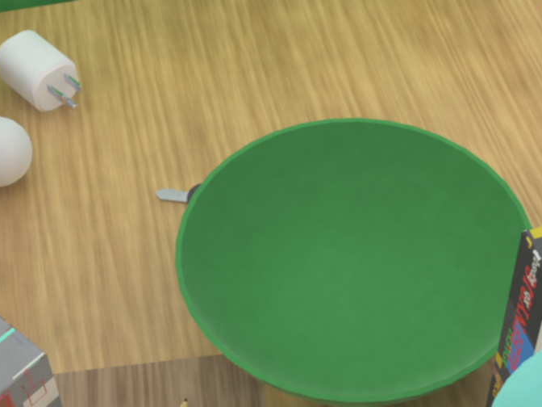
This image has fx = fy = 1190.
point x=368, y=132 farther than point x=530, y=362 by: 31.9 centimetres
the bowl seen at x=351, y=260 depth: 63.8 centimetres
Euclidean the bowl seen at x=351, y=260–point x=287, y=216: 4.2 centimetres
